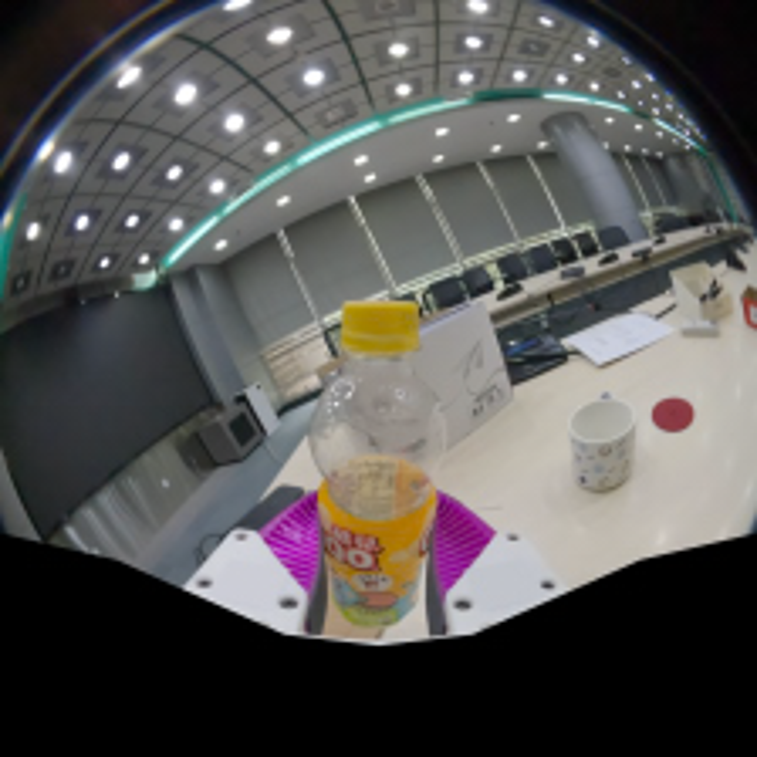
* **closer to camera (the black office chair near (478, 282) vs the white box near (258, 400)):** white box
